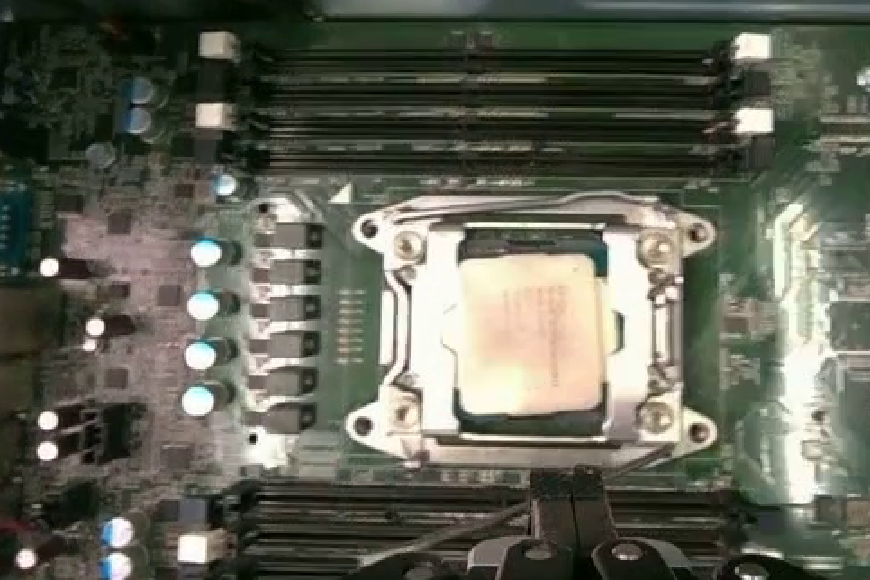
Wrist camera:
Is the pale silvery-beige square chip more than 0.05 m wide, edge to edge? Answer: No.
